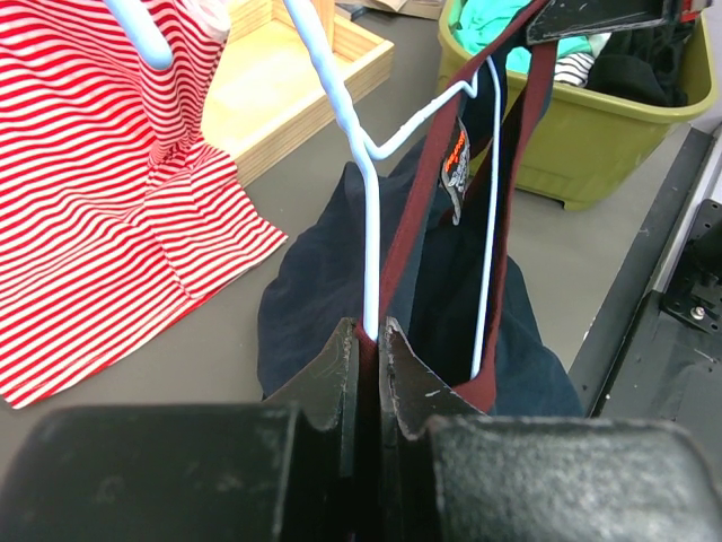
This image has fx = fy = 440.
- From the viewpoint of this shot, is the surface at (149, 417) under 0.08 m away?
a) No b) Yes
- b
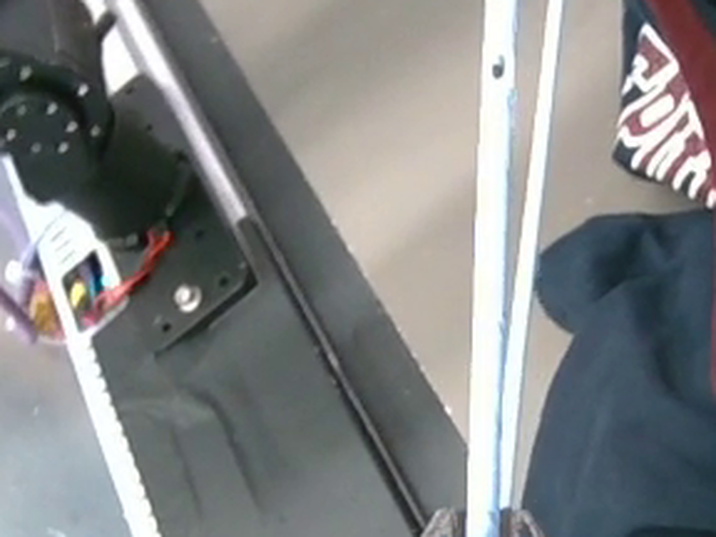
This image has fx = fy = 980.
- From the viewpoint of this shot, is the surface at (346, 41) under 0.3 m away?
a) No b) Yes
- a
